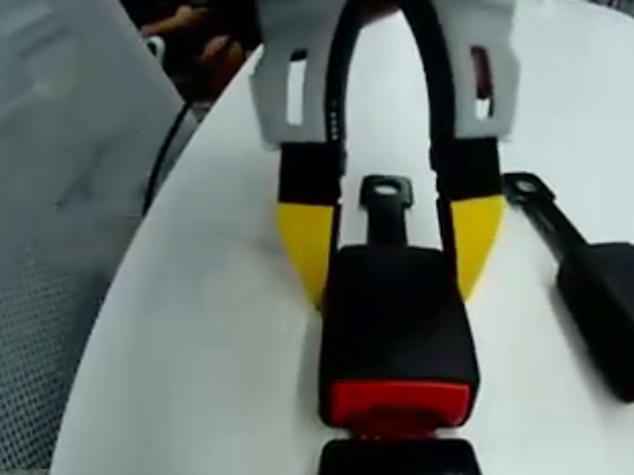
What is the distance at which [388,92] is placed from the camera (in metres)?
0.362

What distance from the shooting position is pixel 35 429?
157 millimetres

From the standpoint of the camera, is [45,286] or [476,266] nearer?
[476,266]

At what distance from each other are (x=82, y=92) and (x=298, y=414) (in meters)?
0.242

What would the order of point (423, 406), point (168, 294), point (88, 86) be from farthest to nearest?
point (88, 86) → point (168, 294) → point (423, 406)

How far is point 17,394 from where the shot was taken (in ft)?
0.517

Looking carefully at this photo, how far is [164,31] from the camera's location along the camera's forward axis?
57.76 inches

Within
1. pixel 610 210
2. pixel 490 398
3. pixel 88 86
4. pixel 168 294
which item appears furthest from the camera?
pixel 88 86

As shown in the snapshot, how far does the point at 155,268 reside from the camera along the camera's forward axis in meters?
0.210

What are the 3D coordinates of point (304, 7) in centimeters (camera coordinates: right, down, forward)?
(-0.7, -8.1, 13.5)

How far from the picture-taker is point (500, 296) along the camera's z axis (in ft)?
0.590

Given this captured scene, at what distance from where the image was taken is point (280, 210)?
159 millimetres

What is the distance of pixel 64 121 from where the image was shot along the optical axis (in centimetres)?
22.9

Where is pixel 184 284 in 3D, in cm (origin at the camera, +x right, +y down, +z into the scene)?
(-6.4, 2.0, 19.9)

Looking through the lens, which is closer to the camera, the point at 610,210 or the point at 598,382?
the point at 598,382

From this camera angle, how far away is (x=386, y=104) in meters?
0.340

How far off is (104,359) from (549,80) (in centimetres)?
48.3

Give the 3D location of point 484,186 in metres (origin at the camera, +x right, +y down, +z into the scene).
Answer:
(0.060, -0.020, 0.150)

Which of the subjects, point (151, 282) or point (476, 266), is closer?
point (476, 266)

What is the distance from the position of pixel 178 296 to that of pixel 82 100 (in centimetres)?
15.9

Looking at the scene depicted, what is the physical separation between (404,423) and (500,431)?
0.040 meters

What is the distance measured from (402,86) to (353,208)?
7.75 inches

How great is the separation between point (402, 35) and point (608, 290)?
0.486m
